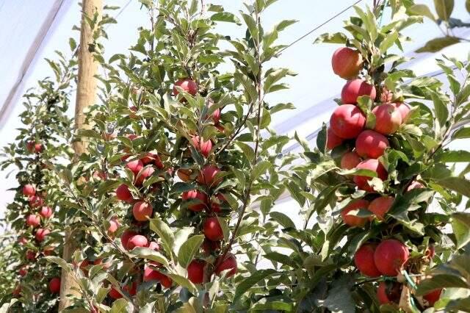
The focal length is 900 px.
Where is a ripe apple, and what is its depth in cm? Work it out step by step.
Pixel: (347, 121)
Opposite edges: (331, 128), (363, 114)
Size in pixels = sqrt((363 - 331)^2 + (128 - 114)^2) = 35 px
Actual size: about 7.9 cm
Depth = focal length * actual size / size in pixels = 900 * 7.9 / 35 = 203.1 cm
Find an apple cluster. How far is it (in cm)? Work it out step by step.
Pixel: (369, 159)
Opposite edges: (351, 49), (391, 300)
Size in pixels = sqrt((391 - 351)^2 + (300 - 49)^2) = 254 px
Actual size: about 56.5 cm
Depth = focal length * actual size / size in pixels = 900 * 56.5 / 254 = 200.2 cm
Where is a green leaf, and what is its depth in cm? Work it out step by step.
Pixel: (440, 283)
Opposite edges: (418, 286), (463, 280)
Size in pixels = sqrt((463 - 418)^2 + (286 - 280)^2) = 45 px
Actual size: about 8.4 cm
Depth = focal length * actual size / size in pixels = 900 * 8.4 / 45 = 168.0 cm
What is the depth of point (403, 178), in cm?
195.4
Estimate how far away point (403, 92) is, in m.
2.064
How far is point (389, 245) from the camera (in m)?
1.907
